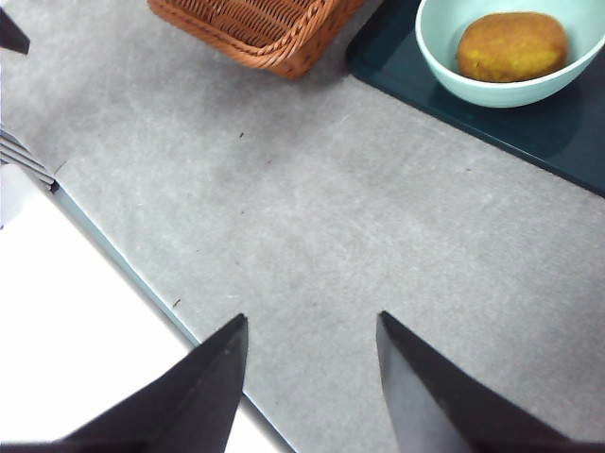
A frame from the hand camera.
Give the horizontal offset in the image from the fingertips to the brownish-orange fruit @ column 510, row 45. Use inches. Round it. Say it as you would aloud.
Right: five inches
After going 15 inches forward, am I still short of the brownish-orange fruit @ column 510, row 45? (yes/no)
No
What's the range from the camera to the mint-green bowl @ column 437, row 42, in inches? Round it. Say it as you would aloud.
Twelve inches
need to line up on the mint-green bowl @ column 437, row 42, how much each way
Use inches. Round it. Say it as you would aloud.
Right: four inches, then up: three inches
